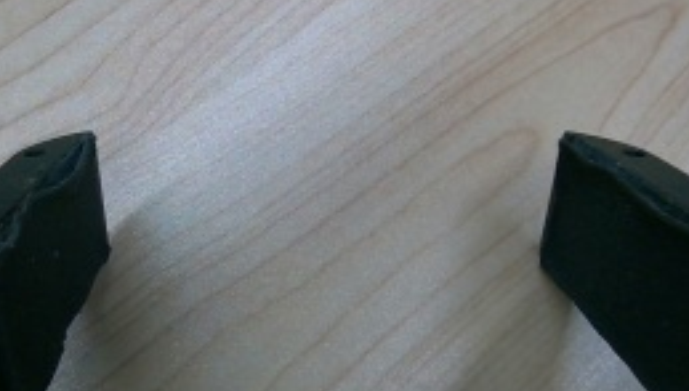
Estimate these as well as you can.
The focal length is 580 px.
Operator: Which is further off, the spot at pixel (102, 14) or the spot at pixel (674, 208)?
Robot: The spot at pixel (102, 14).
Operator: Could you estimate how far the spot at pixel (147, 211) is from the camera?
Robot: 10.2 centimeters.
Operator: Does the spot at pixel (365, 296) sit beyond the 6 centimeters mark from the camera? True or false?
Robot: True.
